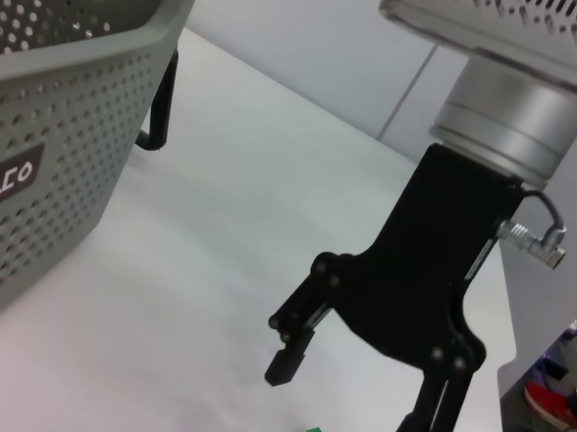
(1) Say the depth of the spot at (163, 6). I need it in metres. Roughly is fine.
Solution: 0.28
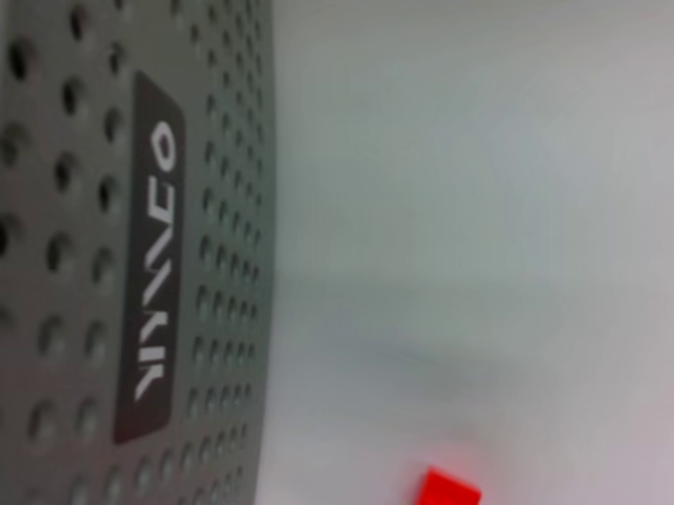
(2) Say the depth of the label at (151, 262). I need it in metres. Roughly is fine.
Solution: 0.11
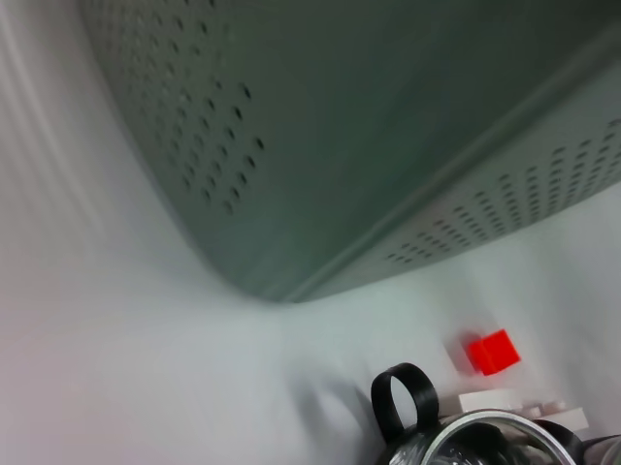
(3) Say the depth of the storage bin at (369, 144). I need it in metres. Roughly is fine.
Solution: 0.13
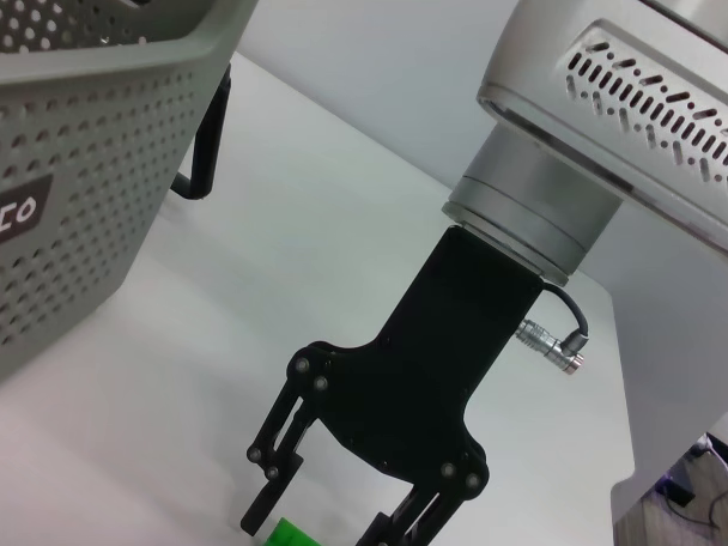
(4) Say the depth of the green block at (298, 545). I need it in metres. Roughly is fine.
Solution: 0.29
